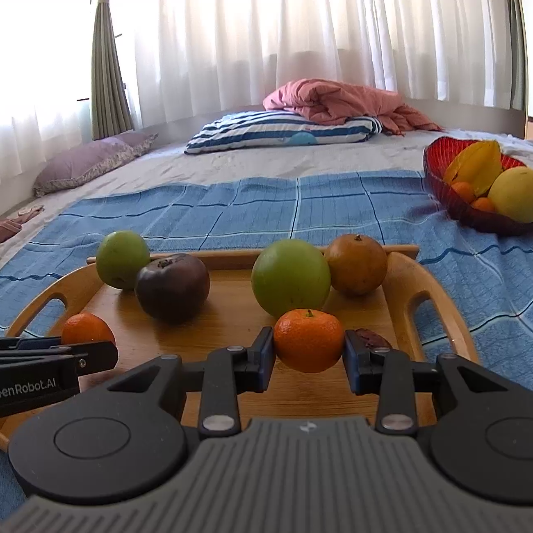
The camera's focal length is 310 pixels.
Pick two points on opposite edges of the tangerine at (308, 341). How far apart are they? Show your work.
True size ≈ 2.9 cm
Edges: (308, 309), (308, 372)
Size in pixels = 372 − 309 = 63 px
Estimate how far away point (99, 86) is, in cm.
113.0
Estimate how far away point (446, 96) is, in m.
1.327
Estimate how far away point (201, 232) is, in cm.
39.2
